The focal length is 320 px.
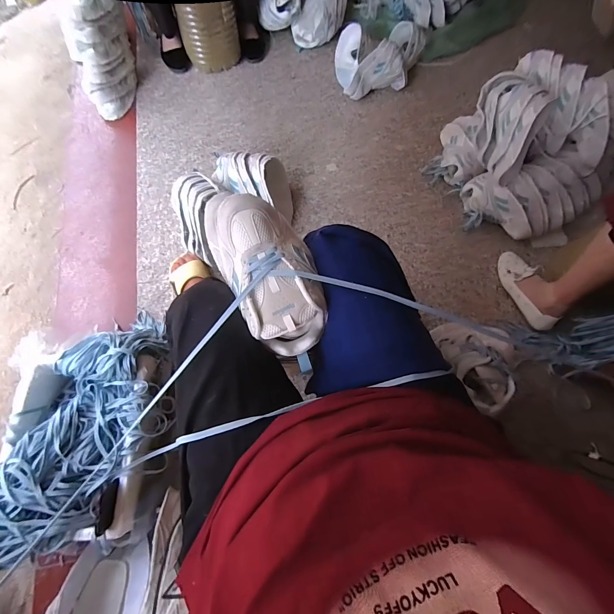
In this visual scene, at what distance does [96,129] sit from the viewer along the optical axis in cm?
105.4

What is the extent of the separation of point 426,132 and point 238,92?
667 mm

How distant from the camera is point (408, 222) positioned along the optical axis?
1.002m

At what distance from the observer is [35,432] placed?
60.5 cm

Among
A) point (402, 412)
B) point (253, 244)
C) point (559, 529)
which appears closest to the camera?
point (559, 529)

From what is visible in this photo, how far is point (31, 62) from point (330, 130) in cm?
114.0

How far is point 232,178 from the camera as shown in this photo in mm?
892

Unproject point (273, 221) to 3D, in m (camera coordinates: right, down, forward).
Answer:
(-0.047, -0.119, 0.447)

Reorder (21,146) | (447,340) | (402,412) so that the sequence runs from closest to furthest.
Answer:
(402,412) < (447,340) < (21,146)

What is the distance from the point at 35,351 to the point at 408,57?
1394 millimetres

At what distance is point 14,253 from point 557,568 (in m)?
1.292

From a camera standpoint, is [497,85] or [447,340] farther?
[497,85]

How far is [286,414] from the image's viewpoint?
37.1cm

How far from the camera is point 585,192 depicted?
3.065 ft

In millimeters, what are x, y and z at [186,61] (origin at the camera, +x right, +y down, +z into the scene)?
(-429, -875, 1147)

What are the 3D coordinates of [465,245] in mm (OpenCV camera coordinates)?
(480, -185, 979)

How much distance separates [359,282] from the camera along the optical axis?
445mm

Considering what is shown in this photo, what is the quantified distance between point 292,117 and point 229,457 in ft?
3.702

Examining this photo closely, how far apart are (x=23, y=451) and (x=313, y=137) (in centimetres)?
111.9

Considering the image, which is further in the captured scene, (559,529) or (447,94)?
(447,94)

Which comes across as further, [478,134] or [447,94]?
[447,94]

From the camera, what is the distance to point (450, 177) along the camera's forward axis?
102.0cm

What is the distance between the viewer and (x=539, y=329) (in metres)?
0.869
